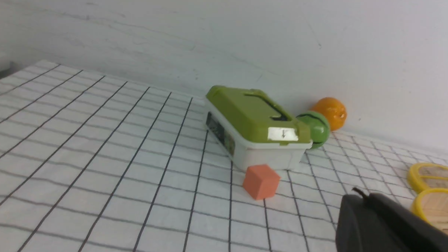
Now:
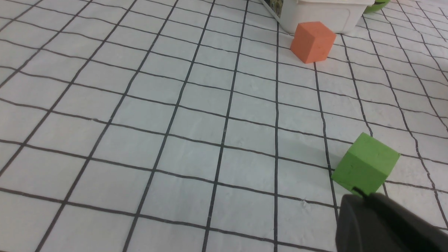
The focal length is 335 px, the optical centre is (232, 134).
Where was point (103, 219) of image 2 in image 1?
out of view
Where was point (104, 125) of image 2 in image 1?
out of view
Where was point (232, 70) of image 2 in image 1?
[189, 210]
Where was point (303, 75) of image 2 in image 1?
[254, 212]
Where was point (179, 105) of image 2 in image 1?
[136, 250]
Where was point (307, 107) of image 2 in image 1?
[257, 246]
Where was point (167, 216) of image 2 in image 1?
out of view
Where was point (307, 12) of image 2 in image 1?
[256, 155]
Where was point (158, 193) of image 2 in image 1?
out of view
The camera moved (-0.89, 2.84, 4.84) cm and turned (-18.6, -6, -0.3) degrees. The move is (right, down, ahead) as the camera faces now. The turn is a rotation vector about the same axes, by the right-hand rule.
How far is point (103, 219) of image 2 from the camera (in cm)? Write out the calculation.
Same point in image 1: out of view, so can't triangulate
Depth ≈ 21.8 cm
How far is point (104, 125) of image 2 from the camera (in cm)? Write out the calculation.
Same point in image 1: out of view, so can't triangulate
Depth ≈ 27.7 cm
